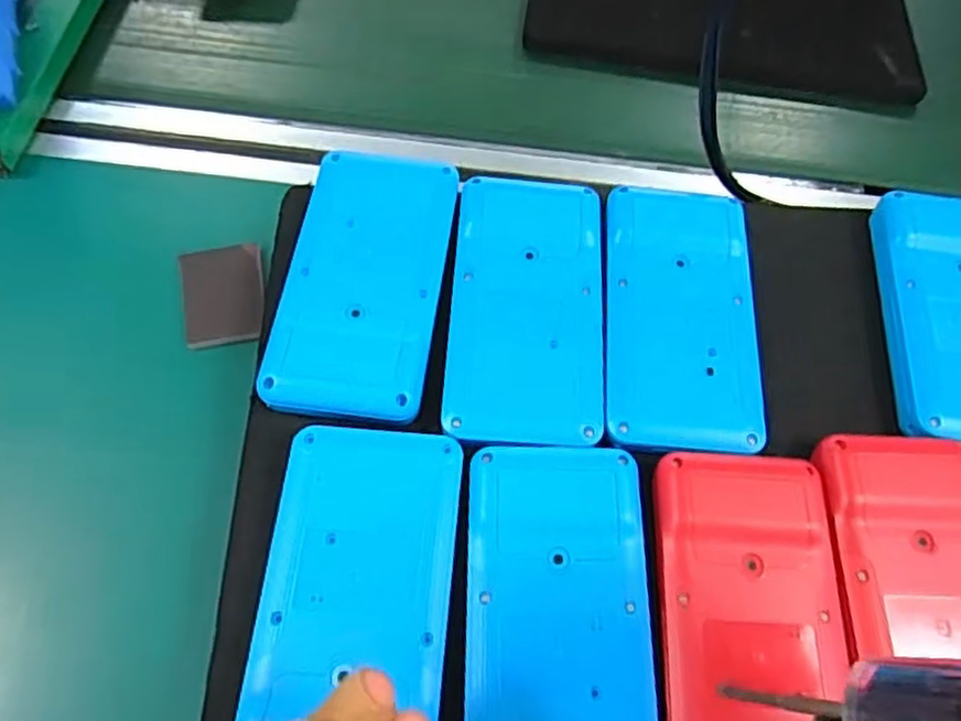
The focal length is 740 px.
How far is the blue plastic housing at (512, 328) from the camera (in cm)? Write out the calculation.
Opposite edges: (529, 181), (522, 445)
Actual span: about 10.7 cm
Span in the image = sqrt((529 - 522)^2 + (445 - 181)^2) = 264 px
Depth = focal length * actual span / span in the image = 740 * 10.7 / 264 = 30.0 cm
